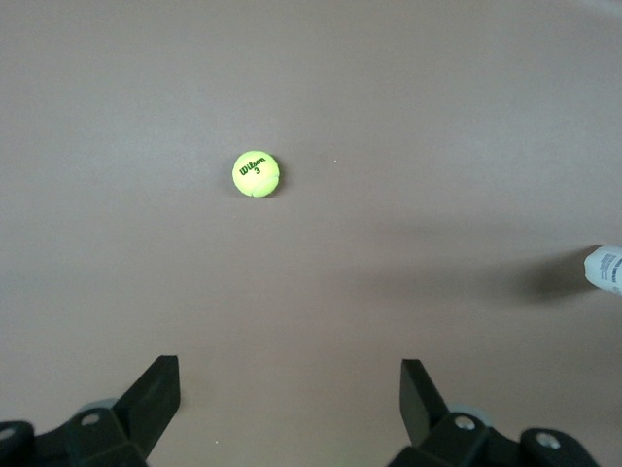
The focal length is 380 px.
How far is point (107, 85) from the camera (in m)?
0.58
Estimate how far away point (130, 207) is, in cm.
60.9
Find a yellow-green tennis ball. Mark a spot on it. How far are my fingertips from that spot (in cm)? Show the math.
Where the fingertips would meet: at (290, 380), depth ≈ 16.4 cm
Yellow-green tennis ball: at (256, 169), depth ≈ 54.0 cm
Forward = object depth − fingertip depth = 54.0 − 16.4 = 37.6 cm
Right of the fingertips ≈ -7.3 cm
Down from the fingertips ≈ -15.9 cm
Total distance = √(forward² + right² + down²) = √(37.6² + (-7.3)² + (-15.9)²) = 41.5 cm
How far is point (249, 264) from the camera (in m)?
0.62
